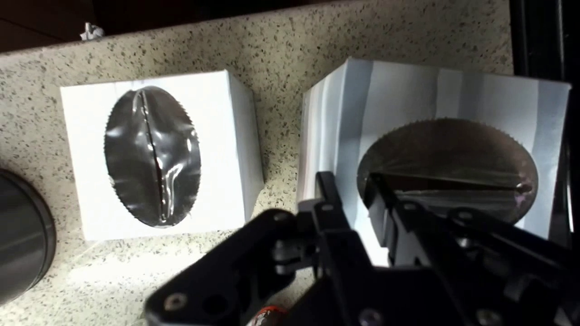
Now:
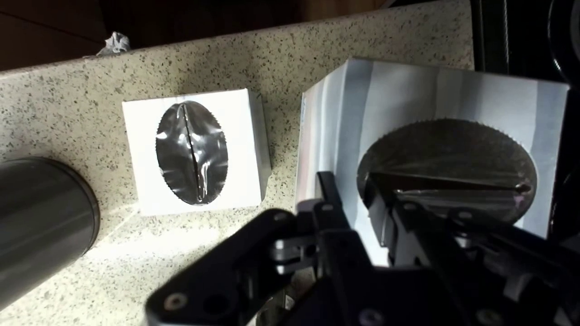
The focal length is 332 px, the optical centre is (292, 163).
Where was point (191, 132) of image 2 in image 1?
[153, 129]
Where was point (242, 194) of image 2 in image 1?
[219, 214]
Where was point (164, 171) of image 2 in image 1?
[115, 181]
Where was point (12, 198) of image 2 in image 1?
out of view
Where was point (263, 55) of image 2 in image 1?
[255, 44]
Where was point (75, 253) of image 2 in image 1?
[24, 283]
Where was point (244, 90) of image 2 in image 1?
[223, 73]
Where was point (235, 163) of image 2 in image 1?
[210, 170]
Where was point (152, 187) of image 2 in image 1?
[100, 203]
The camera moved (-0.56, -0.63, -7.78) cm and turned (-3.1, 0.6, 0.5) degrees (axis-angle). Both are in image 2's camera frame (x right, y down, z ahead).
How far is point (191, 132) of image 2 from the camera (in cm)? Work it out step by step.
Same point in image 1: (153, 129)
Lens distortion: small
Without the rotation = (153, 129) rotated by (3.1, -0.6, -0.5) degrees = (148, 112)
Shift in x = 148 - 191 = -43 px
Pixels from centre = 148 - 292 = -144 px
Depth = (focal length · move right - pixels from centre · move ahead) / shift = (332 · (-0.56) - (-144) · (-7.78)) / (-43) = (-185.92 - 1120.32) / (-43) = -1306.24 / (-43) = 30.4 cm
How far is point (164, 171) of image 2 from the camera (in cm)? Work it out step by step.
Same point in image 1: (115, 181)
Lens distortion: small
Without the rotation = (115, 181) rotated by (3.1, -0.6, -0.5) degrees = (111, 165)
Shift in x = 111 - 164 = -53 px
Pixels from centre = 111 - 292 = -181 px
Depth = (focal length · move right - pixels from centre · move ahead) / shift = (332 · (-0.56) - (-181) · (-7.78)) / (-53) = (-185.92 - 1408.18) / (-53) = -1594.1 / (-53) = 30.1 cm
